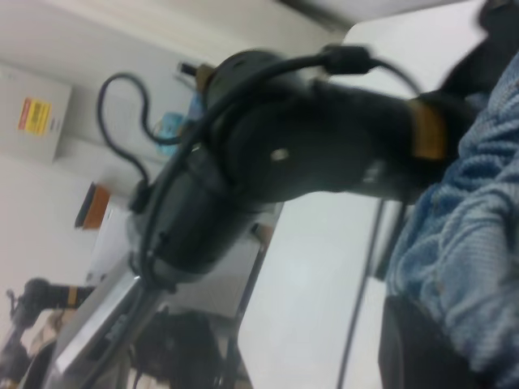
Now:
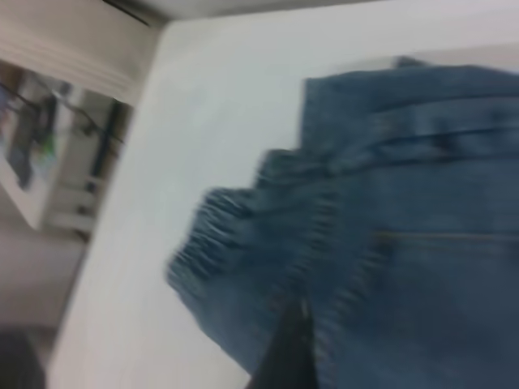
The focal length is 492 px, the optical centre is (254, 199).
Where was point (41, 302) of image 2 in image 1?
[219, 292]
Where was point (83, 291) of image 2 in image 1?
[269, 260]
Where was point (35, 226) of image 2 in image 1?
hidden
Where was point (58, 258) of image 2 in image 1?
[236, 254]
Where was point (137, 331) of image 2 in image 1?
[315, 290]
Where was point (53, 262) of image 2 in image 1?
[232, 257]
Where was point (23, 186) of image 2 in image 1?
hidden
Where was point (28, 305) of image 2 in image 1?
[209, 293]
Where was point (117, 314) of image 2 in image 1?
[297, 277]
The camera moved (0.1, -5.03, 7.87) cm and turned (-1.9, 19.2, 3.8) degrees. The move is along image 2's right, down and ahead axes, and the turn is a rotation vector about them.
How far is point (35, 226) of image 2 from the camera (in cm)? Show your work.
Same point in image 1: hidden, so can't triangulate
Depth ≈ 151.9 cm
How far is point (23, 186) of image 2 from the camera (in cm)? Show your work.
Same point in image 1: hidden, so can't triangulate
Depth ≈ 171.2 cm
